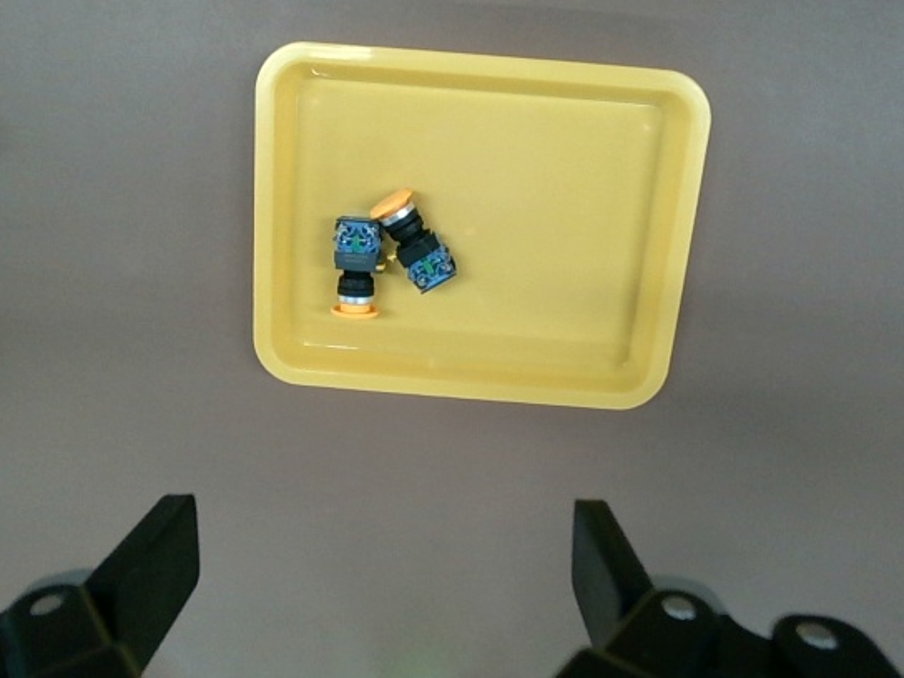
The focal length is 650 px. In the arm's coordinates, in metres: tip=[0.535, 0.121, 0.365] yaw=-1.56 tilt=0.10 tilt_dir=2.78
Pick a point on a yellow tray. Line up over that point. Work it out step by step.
Yellow tray: pixel (554, 171)
Going straight down, the gripper lands at: (432, 266)
Error right in the picture ≈ 0.096 m
Error up in the picture ≈ 0.070 m
Picture right, in the arm's axes = (cos(yaw), sin(yaw)) = (cos(-1.56), sin(-1.56)) = (0.011, -1.000)
Picture up, in the arm's axes = (-sin(yaw), cos(yaw)) = (1.000, 0.011)
Move = error right * picture right + error up * picture up = 0.096 * (0.011, -1.000) + 0.070 * (1.000, 0.011) = (0.071, -0.095) m
Target = tip + move = (0.535, 0.121) + (0.071, -0.095) = (0.606, 0.026) m
Length of the move = sqrt(0.071^2 + (-0.095)^2) = 0.119 m
Lined up before the move (within 0.02 m)? 0.119 >= 0.02, so no
